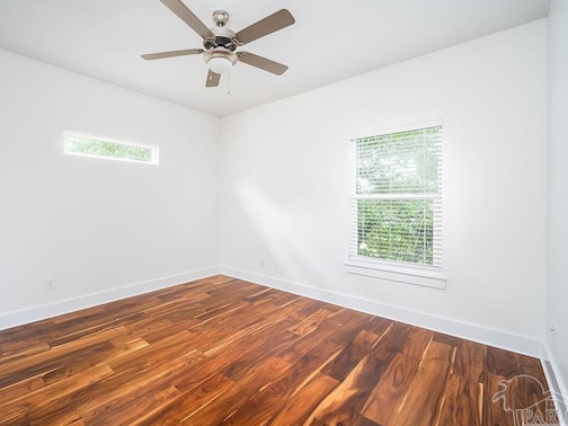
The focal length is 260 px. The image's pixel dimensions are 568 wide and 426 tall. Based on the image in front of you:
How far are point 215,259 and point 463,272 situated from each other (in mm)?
3551

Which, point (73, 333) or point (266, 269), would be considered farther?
point (266, 269)

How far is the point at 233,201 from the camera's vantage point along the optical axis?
4540mm

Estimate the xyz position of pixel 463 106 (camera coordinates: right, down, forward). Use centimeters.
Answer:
(165, -99, 267)

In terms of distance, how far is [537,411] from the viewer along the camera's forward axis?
1781 mm

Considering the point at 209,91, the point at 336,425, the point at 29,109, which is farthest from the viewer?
the point at 209,91

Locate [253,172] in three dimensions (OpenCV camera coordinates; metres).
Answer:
(-0.54, -0.65, 4.28)

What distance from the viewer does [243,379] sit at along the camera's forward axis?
1876mm

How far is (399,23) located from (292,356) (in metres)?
2.92

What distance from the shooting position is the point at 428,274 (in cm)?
284

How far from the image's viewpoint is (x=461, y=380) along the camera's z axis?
6.67 ft

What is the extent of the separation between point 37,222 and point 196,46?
2.52 meters

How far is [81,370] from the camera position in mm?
1853

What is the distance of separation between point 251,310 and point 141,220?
79.0 inches

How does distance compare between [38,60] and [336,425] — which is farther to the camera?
[38,60]

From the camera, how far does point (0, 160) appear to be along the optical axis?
2.38m

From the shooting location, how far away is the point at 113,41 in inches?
92.2

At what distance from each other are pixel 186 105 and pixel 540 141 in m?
4.11

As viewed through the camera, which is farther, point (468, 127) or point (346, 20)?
point (468, 127)

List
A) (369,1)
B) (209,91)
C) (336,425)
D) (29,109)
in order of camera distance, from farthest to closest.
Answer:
1. (209,91)
2. (29,109)
3. (369,1)
4. (336,425)

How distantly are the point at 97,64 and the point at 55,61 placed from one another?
0.42 metres

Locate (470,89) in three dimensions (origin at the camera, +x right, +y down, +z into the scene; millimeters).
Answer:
(1685, -1134, 2639)

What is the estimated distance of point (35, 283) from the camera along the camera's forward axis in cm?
259
